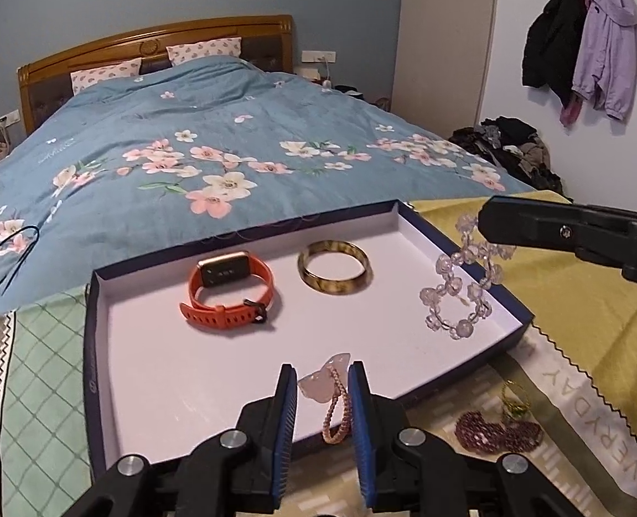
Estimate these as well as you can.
[request] How far is the tray near (94, 372) from where the picture was taken?
[reply] Its depth is about 6.7 inches.
[request] In the actual world, the tray near (94, 372) is how far from the orange watch near (228, 294)?
[reply] Best guess: 4.8 inches.
[request] Report the depth value at the point at (231, 467).
[reply] The camera is 2.6 inches from the point at (231, 467).
